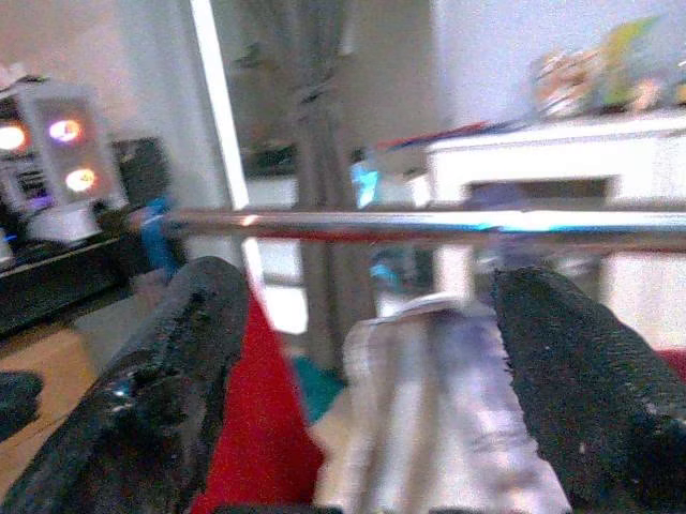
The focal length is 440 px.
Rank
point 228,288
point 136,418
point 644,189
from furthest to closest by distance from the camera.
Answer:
point 644,189
point 228,288
point 136,418

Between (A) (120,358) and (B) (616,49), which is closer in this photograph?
(A) (120,358)

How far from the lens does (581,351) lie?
6.9 cm

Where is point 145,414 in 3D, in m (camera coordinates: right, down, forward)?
(-0.028, 0.023, 0.061)

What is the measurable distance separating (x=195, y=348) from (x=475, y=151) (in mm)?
823

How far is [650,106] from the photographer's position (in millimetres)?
935

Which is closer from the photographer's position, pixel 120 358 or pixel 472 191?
pixel 120 358

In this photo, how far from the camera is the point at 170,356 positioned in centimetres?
6.5

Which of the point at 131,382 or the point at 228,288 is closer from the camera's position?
the point at 131,382

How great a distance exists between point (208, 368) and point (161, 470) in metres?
0.016

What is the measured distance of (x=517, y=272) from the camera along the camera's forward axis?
9.6 centimetres

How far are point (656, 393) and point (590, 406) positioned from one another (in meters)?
0.010

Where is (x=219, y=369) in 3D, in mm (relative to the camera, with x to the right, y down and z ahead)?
(-22, 21, 77)

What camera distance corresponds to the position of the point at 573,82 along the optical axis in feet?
3.373

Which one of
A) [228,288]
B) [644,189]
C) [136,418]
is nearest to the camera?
[136,418]

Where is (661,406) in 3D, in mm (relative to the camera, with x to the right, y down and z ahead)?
(42, 21, 57)

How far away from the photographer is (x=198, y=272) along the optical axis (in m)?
0.084

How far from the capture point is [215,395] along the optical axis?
0.249ft

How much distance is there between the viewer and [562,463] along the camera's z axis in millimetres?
73

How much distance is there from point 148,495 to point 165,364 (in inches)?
0.74

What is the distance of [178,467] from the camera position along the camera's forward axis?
6.7 centimetres
